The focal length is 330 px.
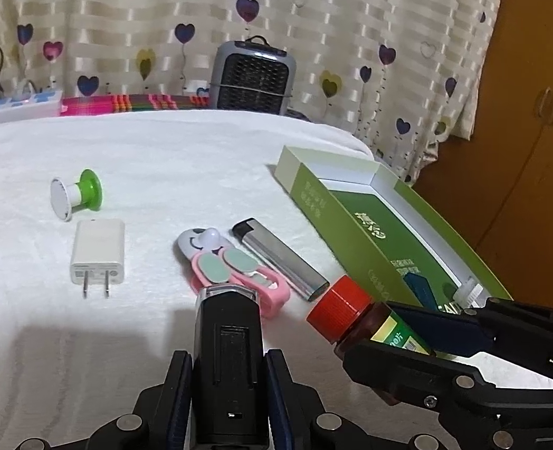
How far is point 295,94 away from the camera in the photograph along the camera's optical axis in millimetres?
845

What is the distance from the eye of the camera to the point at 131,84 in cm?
61.8

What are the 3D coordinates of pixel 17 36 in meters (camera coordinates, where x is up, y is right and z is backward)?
(0.417, -0.484, -0.416)

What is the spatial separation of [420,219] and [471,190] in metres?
0.752

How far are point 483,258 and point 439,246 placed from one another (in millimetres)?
741

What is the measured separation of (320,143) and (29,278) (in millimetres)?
407

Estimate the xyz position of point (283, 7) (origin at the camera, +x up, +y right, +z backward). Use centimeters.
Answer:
(53.4, 3.9, -66.5)

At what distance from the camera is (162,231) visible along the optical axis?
0.735 feet

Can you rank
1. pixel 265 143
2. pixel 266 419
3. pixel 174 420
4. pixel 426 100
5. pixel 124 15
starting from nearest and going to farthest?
1. pixel 174 420
2. pixel 266 419
3. pixel 265 143
4. pixel 124 15
5. pixel 426 100

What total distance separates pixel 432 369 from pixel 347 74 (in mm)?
848

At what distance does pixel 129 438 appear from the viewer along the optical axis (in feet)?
0.192

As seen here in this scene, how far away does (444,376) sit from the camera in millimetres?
91

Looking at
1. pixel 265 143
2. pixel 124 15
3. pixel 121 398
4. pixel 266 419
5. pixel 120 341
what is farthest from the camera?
pixel 124 15

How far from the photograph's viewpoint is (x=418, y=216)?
0.347 meters

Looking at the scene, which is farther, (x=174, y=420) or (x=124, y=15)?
(x=124, y=15)

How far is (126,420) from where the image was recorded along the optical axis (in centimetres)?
6.5

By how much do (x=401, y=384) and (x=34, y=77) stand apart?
77.5cm

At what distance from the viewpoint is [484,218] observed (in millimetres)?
878

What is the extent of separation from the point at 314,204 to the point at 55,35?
67.0 centimetres

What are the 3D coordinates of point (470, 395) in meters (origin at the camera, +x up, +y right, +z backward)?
(-0.048, 0.063, -0.077)

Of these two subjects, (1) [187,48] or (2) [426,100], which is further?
(2) [426,100]

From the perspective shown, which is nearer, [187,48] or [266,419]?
[266,419]

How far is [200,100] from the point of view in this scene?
0.569 m
